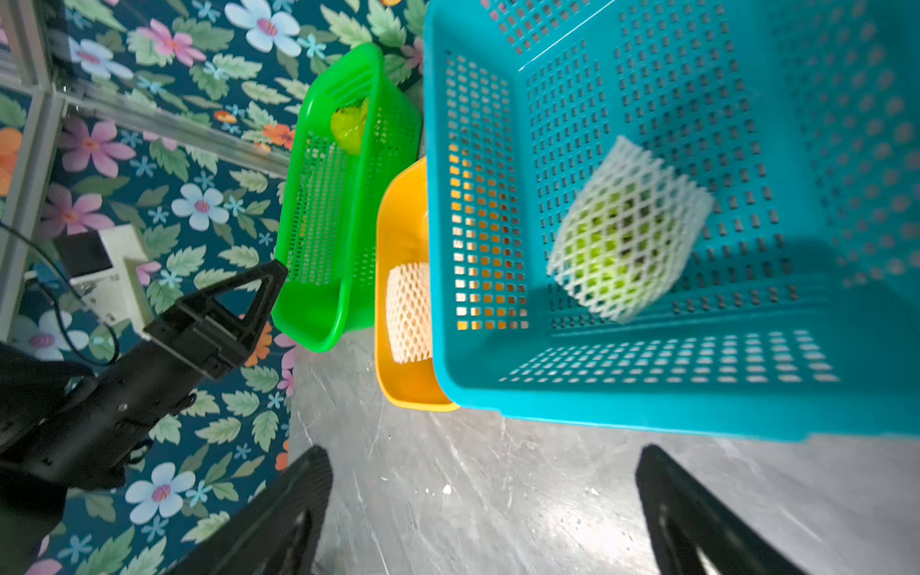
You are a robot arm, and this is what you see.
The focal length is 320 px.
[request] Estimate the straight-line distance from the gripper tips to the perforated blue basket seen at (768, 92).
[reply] 0.280 meters.
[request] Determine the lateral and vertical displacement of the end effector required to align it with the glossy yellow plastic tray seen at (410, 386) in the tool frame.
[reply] Left 0.074 meters, then down 0.174 meters.
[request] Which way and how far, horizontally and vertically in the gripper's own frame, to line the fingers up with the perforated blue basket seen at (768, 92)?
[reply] Right 0.192 meters, then up 0.097 meters.
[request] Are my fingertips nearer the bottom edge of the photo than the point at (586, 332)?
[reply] Yes.
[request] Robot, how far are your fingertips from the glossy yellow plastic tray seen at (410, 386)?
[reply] 0.284 meters.
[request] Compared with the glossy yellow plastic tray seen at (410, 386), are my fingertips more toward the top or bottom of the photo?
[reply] Bottom.
